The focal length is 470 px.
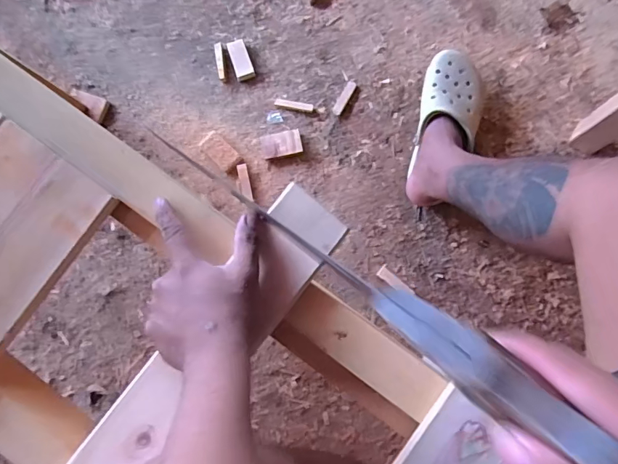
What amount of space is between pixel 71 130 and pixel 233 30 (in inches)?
21.41

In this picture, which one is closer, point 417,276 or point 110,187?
point 110,187

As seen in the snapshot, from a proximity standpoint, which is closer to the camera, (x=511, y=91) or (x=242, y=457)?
(x=242, y=457)

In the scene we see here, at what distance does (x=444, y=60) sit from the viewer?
824 mm

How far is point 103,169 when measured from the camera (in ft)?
1.662

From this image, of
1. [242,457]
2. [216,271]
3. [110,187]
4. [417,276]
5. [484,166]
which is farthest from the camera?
[417,276]

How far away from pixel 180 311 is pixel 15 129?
27.9 cm

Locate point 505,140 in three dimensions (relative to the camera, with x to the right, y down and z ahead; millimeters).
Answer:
(377, -174, 873)

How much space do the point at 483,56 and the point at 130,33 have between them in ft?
2.386

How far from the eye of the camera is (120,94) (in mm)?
983

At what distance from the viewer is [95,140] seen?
521mm

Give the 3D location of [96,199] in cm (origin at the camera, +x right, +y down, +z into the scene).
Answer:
(-21.9, -3.3, 49.7)

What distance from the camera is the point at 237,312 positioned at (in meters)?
0.412

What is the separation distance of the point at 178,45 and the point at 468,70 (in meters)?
0.577

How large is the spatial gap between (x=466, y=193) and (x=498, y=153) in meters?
0.279

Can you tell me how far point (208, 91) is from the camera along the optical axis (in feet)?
3.093

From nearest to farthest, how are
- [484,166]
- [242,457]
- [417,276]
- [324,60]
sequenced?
1. [242,457]
2. [484,166]
3. [417,276]
4. [324,60]

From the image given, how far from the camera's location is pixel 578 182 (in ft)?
1.426

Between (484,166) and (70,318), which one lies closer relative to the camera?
(484,166)

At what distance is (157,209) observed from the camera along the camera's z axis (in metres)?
0.477

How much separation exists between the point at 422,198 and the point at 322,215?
39.8cm

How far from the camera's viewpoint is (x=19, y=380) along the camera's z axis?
516 millimetres

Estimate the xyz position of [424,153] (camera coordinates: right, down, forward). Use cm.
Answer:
(19.8, -13.4, 79.0)
